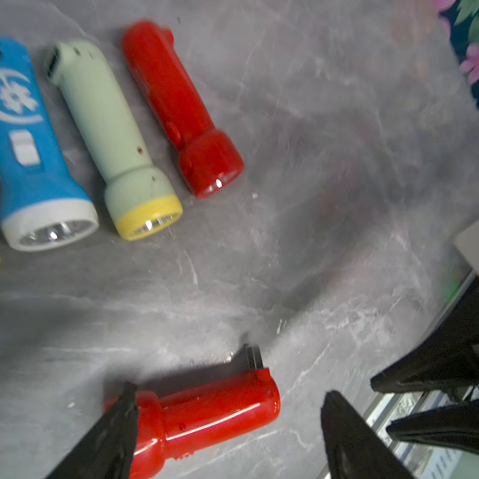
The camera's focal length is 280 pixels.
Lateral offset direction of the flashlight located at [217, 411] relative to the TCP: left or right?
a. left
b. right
a
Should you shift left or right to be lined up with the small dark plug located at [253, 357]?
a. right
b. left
a
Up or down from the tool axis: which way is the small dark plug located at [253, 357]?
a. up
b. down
b
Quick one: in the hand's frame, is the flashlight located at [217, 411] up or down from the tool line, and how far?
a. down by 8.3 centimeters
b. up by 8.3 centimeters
a
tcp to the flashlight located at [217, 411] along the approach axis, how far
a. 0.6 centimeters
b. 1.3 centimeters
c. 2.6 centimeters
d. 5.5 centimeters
d
